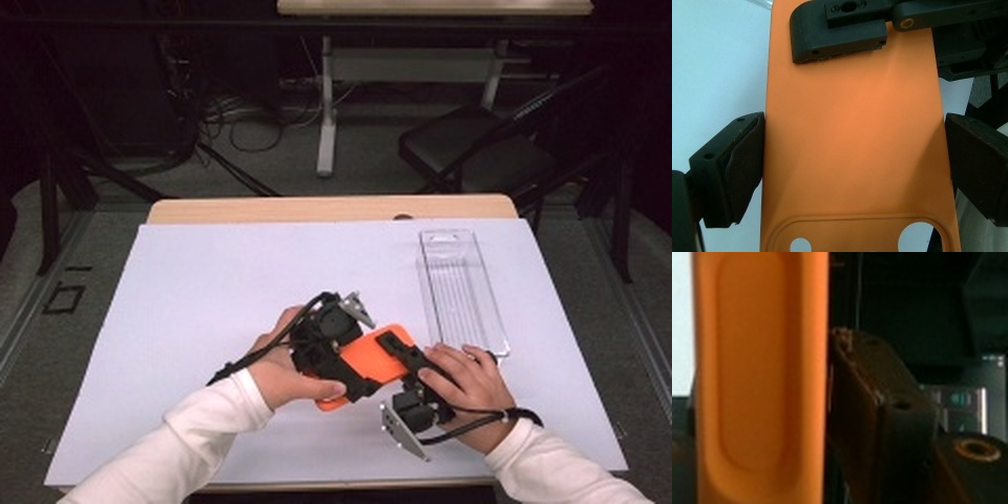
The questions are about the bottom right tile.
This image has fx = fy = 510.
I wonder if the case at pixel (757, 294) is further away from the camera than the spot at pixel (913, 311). No
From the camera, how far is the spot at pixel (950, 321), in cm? Estimated at 212 cm.
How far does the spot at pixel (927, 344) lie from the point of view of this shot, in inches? 80 in, roughly.
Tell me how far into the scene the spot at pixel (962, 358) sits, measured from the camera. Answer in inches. Maybe 79 in.
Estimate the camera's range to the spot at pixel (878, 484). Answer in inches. Estimated at 3 in.
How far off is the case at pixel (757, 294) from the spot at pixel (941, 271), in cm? They're about 227 cm apart.
